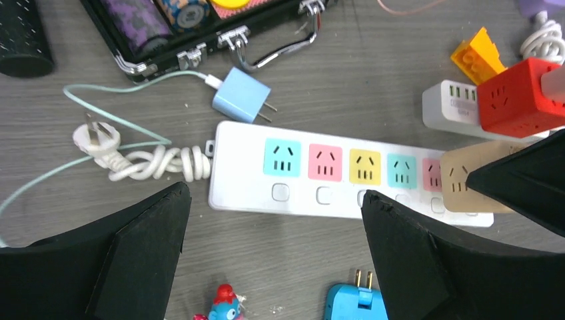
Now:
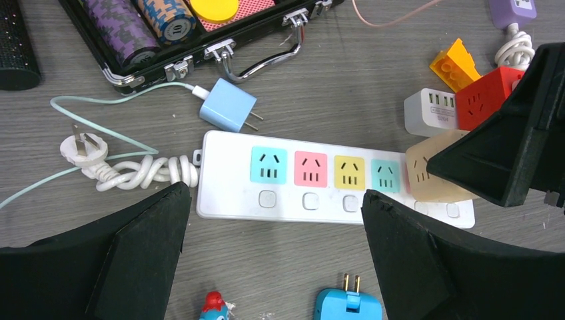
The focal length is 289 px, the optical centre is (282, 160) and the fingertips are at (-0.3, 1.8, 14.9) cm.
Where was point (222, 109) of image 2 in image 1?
[235, 99]
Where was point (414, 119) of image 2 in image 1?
[432, 112]
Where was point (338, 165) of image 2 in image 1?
[354, 158]
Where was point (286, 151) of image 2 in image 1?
[301, 143]
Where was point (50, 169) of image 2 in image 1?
[64, 157]
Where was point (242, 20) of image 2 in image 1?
[256, 7]
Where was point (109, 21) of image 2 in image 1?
[122, 7]
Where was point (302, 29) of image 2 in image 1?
[318, 16]
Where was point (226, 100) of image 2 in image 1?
[239, 90]
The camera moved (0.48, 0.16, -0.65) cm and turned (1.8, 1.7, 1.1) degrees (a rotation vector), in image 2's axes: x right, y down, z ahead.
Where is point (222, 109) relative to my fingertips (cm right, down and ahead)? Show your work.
In image 1: (235, 99)
Lens distortion: small
With the camera's turn undone = (235, 99) rotated by (-1.8, -1.7, -1.1) degrees = (225, 109)
Disparity in x = 225 - 222 = 3 px, too small to triangulate
Estimated depth ≈ 27.3 cm
Right of the camera = (x - centre x) · depth / focal length = (222 - 282) · 27.3 / 289 = -5.7 cm
Down from the camera = (y - centre y) · depth / focal length = (109 - 160) · 27.3 / 289 = -4.8 cm
From the fingertips = (right, down, depth) - fingertips = (-5.7, -4.8, 27.3) - (-0.3, 1.8, 14.9) = (-5.4, -6.6, 12.4) cm
Would closing now pinch that exact spot? no
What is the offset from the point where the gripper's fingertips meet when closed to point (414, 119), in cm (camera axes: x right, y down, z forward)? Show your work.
In image 1: (432, 112)
Lens distortion: small
With the camera's turn undone = (432, 112) rotated by (-1.8, -1.7, -1.1) degrees = (420, 119)
Disparity in x = 420 - 414 = 6 px, too small to triangulate
Estimated depth ≈ 34.6 cm
Right of the camera = (x - centre x) · depth / focal length = (414 - 282) · 34.6 / 289 = 15.8 cm
Down from the camera = (y - centre y) · depth / focal length = (119 - 160) · 34.6 / 289 = -4.9 cm
From the fingertips = (right, down, depth) - fingertips = (15.8, -4.9, 34.6) - (-0.3, 1.8, 14.9) = (16.1, -6.7, 19.7) cm
Would closing now pinch that exact spot? no
